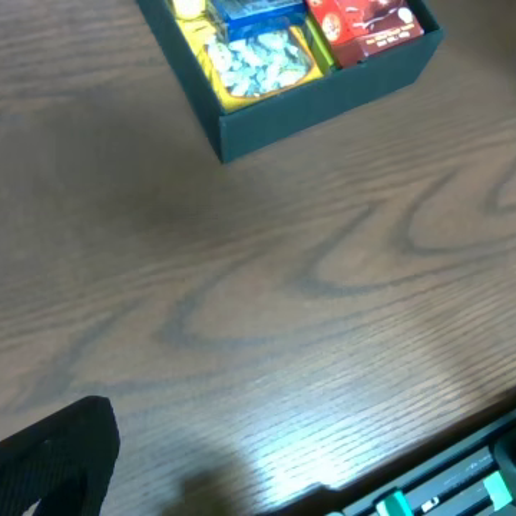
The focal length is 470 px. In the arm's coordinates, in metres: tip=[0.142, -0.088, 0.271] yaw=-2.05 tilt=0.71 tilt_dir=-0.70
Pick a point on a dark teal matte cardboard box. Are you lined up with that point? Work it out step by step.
Dark teal matte cardboard box: at (251, 128)
Where the gripper would land, going straight down: (256, 383)
Offset right in the picture: about -0.014 m
Offset up in the picture: about 0.193 m
Picture right, in the arm's axes = (cos(yaw), sin(yaw)) = (cos(-2.05), sin(-2.05)) = (-0.461, -0.887)
Picture up, in the arm's axes = (-sin(yaw), cos(yaw)) = (0.887, -0.461)
Move = offset right * picture right + offset up * picture up = -0.014 * (-0.461, -0.887) + 0.193 * (0.887, -0.461) = (0.178, -0.077) m
Target = tip + move = (0.142, -0.088) + (0.178, -0.077) = (0.320, -0.165) m
Distance to move = sqrt(0.178^2 + (-0.077)^2) = 0.194 m
Lined up (within 0.02 m)? 0.194 >= 0.02, so no
